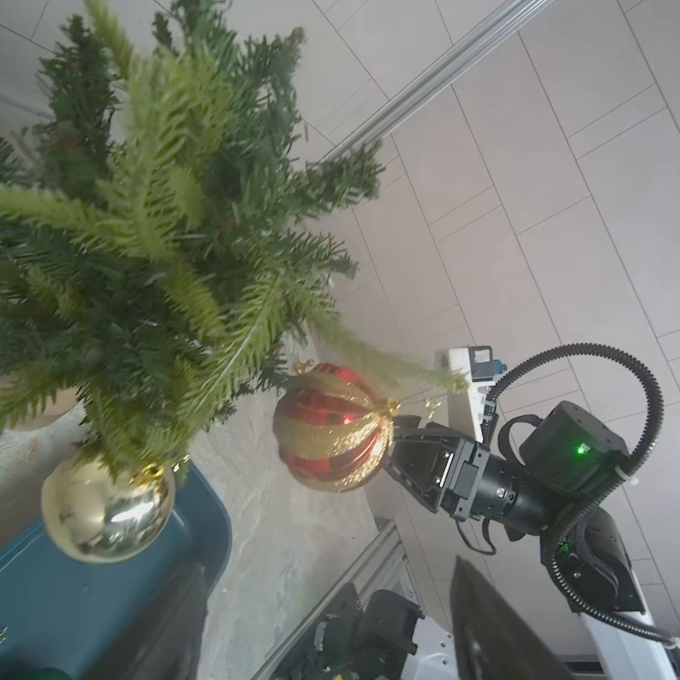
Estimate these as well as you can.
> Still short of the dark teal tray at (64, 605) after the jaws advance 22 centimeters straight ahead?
no
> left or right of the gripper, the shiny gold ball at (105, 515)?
left
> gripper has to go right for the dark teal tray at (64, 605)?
no
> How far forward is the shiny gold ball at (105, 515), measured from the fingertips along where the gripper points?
approx. 2.4 inches
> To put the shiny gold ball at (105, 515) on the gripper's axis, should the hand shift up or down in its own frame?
down
